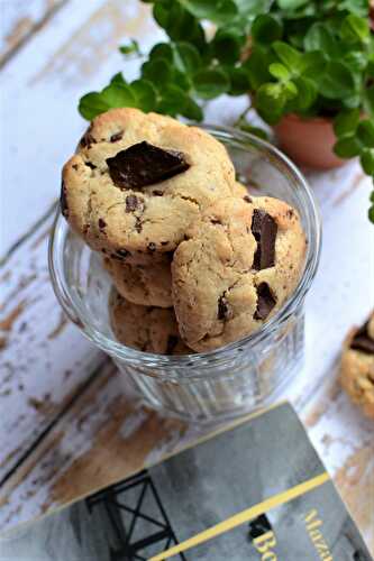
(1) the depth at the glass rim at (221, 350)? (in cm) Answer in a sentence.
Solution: From the lens, the glass rim at (221, 350) is about 38.4 cm away.
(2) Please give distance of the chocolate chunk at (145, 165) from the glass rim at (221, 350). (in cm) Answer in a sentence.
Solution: The distance separating the chocolate chunk at (145, 165) and the glass rim at (221, 350) is roughly 6.6 cm.
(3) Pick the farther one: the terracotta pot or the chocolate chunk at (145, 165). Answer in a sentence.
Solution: Of the terracotta pot and the chocolate chunk at (145, 165), the one sitting further away is the terracotta pot.
